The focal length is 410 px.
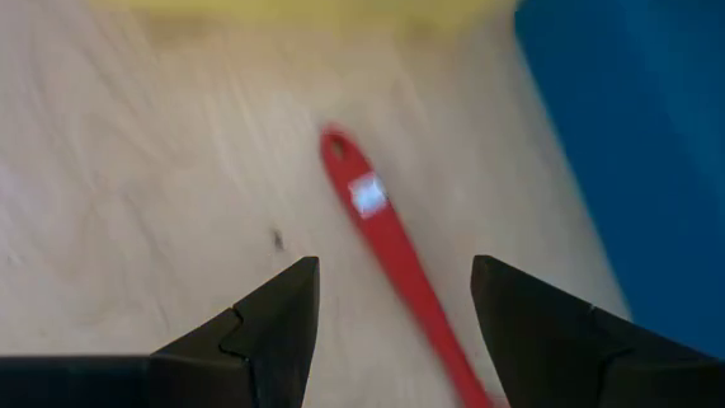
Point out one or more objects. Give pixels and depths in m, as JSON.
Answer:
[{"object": "red spatula handle", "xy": [386, 245], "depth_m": 0.176}]

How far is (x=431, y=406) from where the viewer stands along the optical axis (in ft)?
0.595

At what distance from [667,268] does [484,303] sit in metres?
0.105

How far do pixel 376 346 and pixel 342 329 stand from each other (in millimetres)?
17

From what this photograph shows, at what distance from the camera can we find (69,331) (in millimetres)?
163

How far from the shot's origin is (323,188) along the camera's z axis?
180mm

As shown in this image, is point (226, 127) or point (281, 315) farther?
point (226, 127)

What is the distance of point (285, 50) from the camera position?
0.180 m

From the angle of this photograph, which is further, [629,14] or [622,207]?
[622,207]

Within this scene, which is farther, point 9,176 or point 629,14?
point 9,176

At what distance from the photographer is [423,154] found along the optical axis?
0.614 ft

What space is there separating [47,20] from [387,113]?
15.0cm

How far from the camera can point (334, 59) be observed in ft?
0.602

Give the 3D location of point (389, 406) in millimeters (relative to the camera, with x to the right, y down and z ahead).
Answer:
(12, 88, 179)

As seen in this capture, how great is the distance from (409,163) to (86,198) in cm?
13.8

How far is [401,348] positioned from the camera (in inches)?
7.12

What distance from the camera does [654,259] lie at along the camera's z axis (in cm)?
16.1

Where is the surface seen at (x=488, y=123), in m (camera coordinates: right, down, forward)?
(0.059, -0.037, 0.192)
